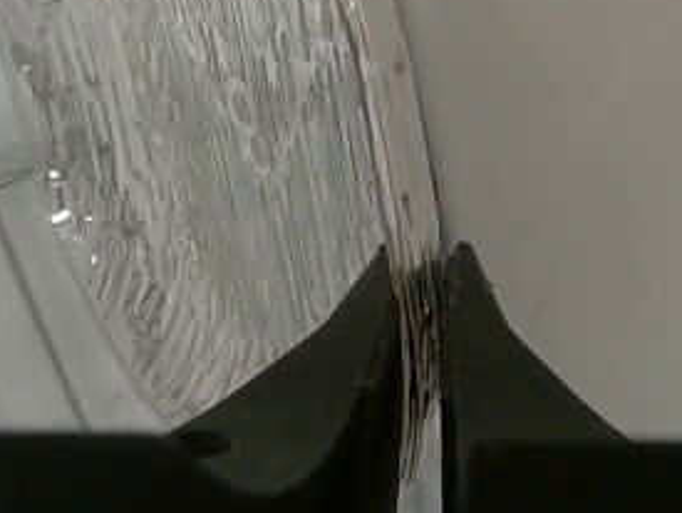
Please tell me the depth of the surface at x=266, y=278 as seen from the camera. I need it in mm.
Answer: Roughly 202 millimetres.
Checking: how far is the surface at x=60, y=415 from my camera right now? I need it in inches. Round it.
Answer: 14 inches from the camera.
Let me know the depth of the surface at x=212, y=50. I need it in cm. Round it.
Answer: About 20 centimetres.
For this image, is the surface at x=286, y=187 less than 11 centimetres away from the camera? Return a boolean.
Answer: false
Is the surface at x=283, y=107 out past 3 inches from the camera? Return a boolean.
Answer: true
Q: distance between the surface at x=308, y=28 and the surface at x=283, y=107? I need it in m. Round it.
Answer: approx 0.02 metres
